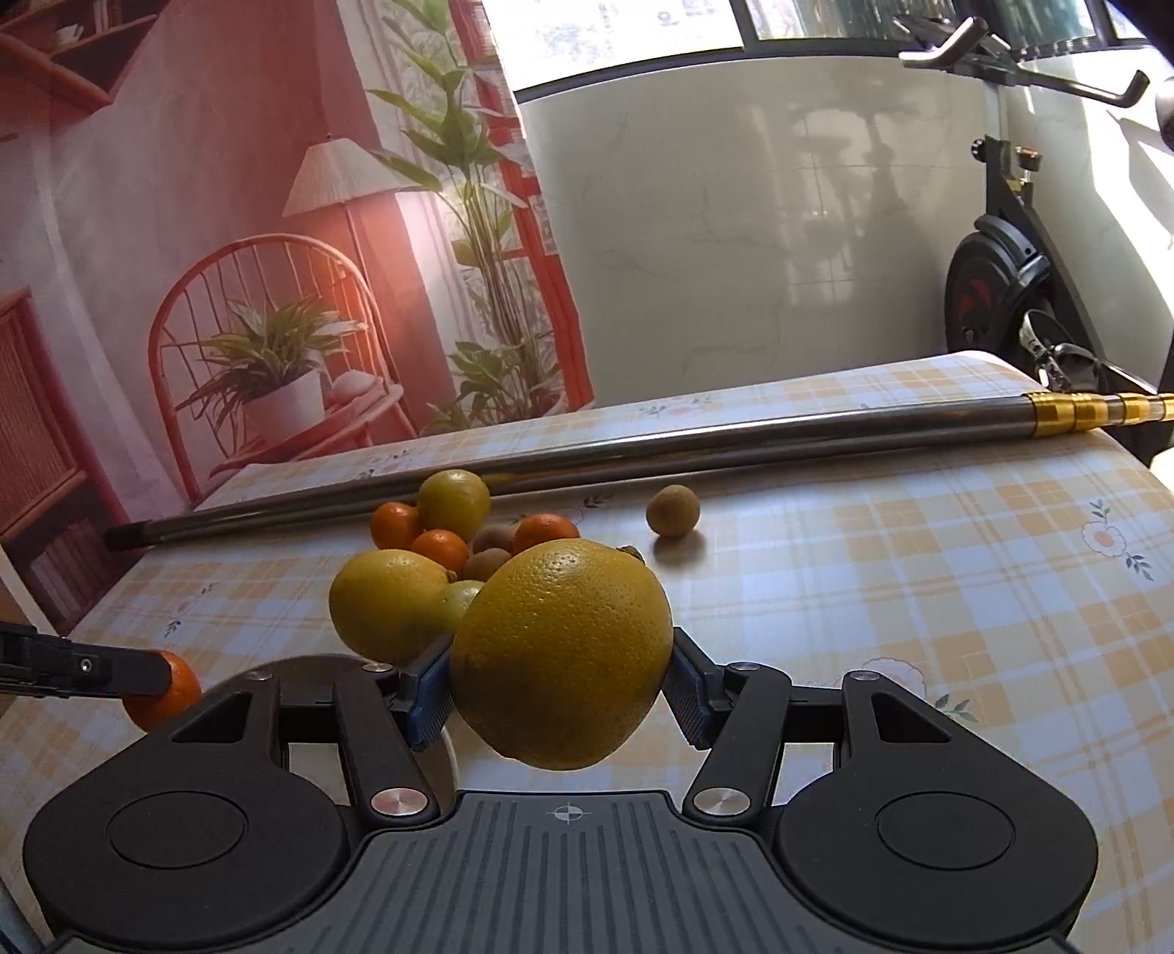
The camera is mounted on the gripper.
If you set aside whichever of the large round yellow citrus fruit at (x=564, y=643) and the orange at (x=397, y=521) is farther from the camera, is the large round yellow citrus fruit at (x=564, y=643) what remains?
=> Yes.
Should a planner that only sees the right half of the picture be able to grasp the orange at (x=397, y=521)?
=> No.
